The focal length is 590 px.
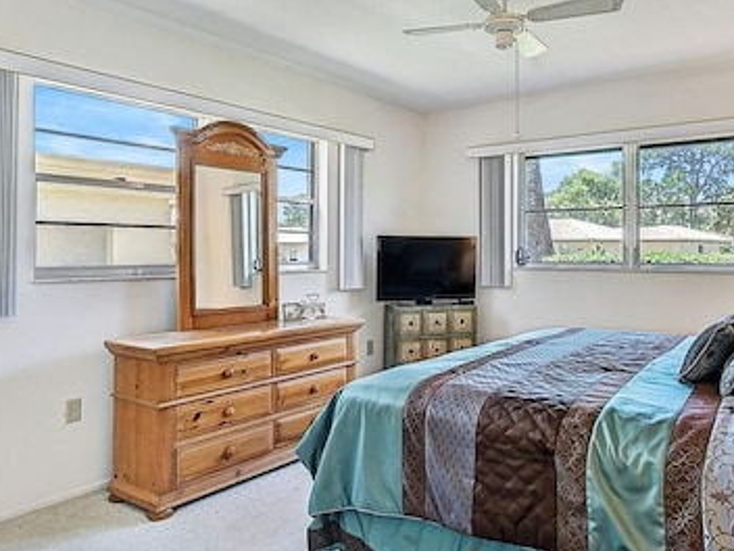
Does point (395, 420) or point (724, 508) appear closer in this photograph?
point (724, 508)

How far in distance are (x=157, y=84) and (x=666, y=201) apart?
3596mm

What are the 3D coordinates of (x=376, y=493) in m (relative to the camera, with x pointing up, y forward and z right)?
(-0.79, 2.22, 0.05)

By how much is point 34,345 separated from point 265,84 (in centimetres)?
210

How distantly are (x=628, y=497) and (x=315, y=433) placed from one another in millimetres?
1271

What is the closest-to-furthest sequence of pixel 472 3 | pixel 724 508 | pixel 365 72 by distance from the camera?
pixel 724 508
pixel 472 3
pixel 365 72

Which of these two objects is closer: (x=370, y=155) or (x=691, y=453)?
(x=691, y=453)

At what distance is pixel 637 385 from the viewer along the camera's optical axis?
206 cm

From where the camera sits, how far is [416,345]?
492 centimetres

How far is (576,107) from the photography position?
455 cm

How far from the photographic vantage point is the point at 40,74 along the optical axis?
121 inches

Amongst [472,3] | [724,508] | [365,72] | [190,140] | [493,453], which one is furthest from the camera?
[365,72]

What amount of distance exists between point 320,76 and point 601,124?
222 centimetres

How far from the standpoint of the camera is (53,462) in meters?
3.27

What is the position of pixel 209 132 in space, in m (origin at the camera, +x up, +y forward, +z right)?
(0.86, 3.65, -0.91)

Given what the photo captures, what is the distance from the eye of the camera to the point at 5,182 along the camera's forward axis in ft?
9.97

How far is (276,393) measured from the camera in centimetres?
352

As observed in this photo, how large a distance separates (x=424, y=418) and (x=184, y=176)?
2.20 metres

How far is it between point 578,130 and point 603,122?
0.21 metres

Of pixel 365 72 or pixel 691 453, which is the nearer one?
pixel 691 453

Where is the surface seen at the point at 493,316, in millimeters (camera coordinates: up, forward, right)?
(-352, 5109, 1131)

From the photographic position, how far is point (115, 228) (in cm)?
351

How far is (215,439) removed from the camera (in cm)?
322
